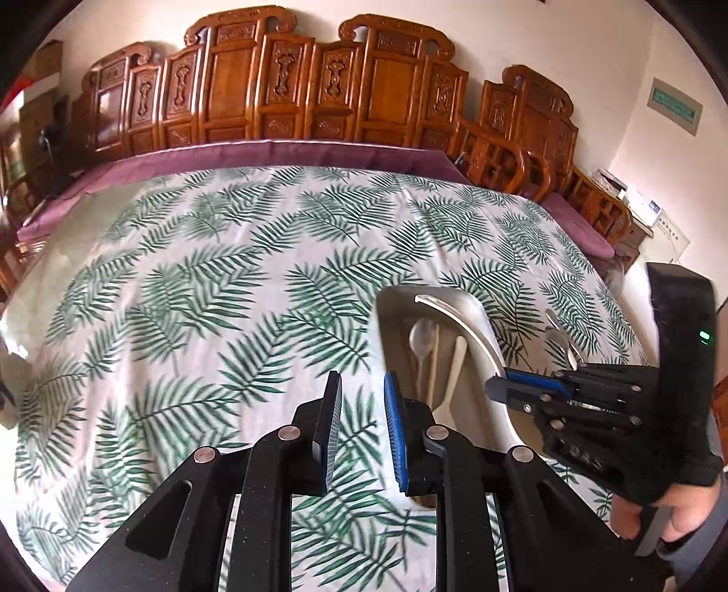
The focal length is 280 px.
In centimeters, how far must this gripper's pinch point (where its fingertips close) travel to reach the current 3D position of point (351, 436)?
12.7

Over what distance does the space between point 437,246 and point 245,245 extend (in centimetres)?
29.6

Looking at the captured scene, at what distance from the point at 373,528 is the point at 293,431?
177mm

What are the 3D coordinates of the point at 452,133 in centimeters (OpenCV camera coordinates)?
(41.0, -82.0, 106.6)

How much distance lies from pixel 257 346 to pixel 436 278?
0.25m

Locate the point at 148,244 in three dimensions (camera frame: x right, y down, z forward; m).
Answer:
(-0.341, -0.104, 0.339)

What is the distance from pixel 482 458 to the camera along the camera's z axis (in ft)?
0.22

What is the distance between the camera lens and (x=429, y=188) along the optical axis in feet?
1.91

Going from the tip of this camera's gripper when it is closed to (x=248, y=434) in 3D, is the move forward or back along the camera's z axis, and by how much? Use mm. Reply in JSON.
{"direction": "forward", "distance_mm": 84}

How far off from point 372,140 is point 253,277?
1037 mm

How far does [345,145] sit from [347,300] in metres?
0.93

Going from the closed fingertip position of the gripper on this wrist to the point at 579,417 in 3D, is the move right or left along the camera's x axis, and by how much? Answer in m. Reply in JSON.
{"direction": "right", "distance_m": 0.119}

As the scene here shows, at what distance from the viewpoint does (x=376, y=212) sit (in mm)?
468

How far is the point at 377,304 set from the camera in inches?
10.69

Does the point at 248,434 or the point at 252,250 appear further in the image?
the point at 252,250

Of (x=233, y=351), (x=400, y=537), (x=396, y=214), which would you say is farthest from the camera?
(x=396, y=214)

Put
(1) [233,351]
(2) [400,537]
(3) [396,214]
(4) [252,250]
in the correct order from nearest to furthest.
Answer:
(2) [400,537] < (1) [233,351] < (4) [252,250] < (3) [396,214]

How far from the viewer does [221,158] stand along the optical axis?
81.2 cm

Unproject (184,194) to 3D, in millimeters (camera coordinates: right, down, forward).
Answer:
(-356, -228, 437)

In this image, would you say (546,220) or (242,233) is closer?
(242,233)

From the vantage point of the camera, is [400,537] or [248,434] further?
[248,434]

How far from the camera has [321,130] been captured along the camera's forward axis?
40.07 inches

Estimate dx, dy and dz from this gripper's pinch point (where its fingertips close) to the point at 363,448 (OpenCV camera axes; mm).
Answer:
(0, 87, 95)

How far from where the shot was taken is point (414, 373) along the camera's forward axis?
27.9 cm

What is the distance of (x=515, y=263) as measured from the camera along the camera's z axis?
45.4 centimetres

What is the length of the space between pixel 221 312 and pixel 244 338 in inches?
1.87

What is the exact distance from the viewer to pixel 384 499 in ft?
0.65
